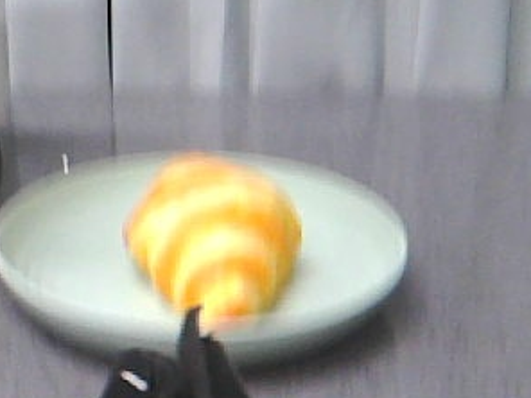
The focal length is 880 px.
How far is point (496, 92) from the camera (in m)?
0.736
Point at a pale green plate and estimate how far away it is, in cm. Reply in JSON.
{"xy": [63, 260], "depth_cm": 43.6}
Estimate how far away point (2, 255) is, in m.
0.392
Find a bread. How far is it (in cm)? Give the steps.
Pixel: (210, 230)
Edges: (146, 193), (283, 285)
Size in the image = √((283 − 146)² + (285 − 193)²) = 165 px
Actual size ≈ 7.9 cm
Depth = focal length × actual size / size in the image = 880 × 7.9 / 165 = 42.1 cm
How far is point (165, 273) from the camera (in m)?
0.389
